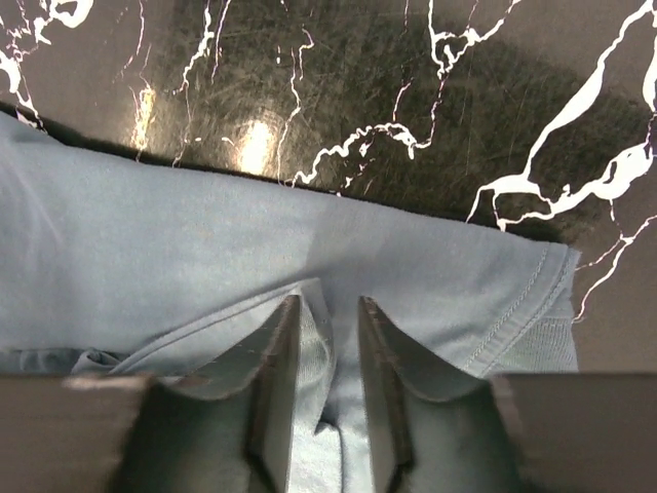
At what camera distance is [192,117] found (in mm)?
163

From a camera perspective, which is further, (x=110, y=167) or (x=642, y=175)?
(x=110, y=167)

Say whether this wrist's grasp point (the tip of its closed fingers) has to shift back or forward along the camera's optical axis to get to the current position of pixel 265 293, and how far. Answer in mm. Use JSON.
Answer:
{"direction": "forward", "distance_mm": 24}

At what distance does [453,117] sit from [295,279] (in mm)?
87

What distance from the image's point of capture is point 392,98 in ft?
0.472

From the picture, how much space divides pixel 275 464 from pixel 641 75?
154 millimetres

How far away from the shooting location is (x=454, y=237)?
0.485ft

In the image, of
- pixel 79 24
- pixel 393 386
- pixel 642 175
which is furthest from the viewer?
pixel 79 24

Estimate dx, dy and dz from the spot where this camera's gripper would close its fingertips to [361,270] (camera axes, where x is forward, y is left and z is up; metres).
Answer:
(0.012, -0.013, 0.012)

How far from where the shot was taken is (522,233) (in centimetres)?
14.8

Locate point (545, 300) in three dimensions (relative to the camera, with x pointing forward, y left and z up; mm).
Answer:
(143, -76, -18)

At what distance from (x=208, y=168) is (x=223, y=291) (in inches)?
2.10

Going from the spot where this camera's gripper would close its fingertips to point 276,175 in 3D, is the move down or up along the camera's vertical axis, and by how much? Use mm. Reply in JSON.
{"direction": "up", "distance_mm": 50}

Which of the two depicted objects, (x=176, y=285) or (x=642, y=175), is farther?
(x=176, y=285)

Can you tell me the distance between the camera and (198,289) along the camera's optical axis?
0.181 meters

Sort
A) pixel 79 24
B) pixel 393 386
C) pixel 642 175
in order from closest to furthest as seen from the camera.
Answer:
pixel 393 386
pixel 642 175
pixel 79 24

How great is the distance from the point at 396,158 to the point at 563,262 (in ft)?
0.225

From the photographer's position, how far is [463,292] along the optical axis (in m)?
0.151

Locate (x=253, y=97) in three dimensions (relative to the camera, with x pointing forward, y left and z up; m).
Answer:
(0.155, 0.031, 0.059)

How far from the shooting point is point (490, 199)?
147mm

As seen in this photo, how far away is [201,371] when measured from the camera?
81mm

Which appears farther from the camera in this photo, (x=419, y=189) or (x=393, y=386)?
(x=419, y=189)

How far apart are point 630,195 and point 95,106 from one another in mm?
212

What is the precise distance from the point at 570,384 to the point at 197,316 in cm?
17.6

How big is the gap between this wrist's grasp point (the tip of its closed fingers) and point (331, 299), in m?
0.018

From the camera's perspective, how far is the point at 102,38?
0.529 feet

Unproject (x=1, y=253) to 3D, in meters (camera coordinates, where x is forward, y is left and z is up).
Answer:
(0.204, 0.170, -0.001)
